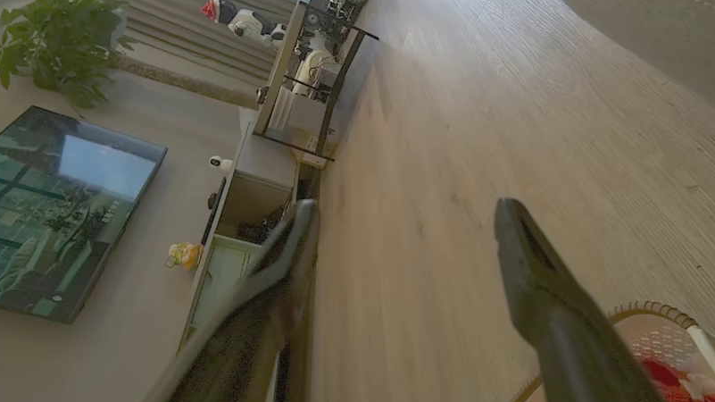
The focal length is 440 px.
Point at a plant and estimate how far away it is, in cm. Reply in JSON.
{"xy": [61, 34], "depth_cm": 298.2}
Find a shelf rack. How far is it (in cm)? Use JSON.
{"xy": [316, 62], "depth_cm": 310.3}
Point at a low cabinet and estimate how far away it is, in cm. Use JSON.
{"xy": [252, 188], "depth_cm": 236.0}
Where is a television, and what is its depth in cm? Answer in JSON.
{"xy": [12, 213], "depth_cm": 210.3}
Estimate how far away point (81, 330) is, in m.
1.834
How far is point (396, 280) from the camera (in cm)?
124.7
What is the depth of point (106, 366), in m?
1.759
